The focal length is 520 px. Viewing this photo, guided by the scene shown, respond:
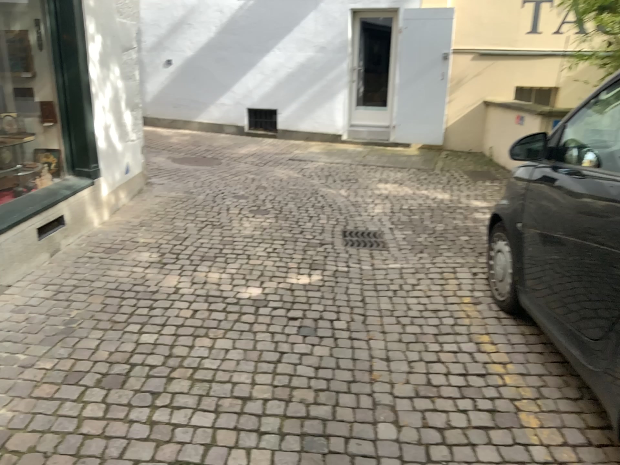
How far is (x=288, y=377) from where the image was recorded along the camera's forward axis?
8.05 ft

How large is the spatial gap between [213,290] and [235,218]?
5.28 ft

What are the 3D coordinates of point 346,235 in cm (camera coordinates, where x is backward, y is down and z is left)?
(-459, 2, -37)

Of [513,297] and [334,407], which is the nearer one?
[334,407]

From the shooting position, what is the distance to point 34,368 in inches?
94.3

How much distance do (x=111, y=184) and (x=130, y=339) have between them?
8.36ft

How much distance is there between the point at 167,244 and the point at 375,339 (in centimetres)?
199

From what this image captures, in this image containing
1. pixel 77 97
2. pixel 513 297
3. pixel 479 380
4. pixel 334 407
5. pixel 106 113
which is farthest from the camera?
pixel 106 113

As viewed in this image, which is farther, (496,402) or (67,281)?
(67,281)

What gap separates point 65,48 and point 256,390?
337cm

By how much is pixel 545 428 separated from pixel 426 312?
111 centimetres

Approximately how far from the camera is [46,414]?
2100mm

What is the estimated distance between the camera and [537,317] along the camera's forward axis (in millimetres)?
2717

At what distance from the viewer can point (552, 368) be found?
2.53 m

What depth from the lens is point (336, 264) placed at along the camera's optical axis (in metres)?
3.90

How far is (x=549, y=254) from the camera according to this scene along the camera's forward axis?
2.45 m

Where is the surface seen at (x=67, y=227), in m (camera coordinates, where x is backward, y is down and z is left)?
(-3.94, -0.04, 1.80)

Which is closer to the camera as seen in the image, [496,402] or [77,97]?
[496,402]

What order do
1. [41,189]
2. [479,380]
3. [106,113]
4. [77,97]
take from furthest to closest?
[106,113] > [77,97] > [41,189] > [479,380]

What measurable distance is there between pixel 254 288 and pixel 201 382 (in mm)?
1082

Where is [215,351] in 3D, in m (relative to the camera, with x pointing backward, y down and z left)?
(-2.64, 0.60, 0.45)

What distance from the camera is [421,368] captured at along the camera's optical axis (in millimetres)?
2570

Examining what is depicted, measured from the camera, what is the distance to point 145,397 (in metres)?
2.24
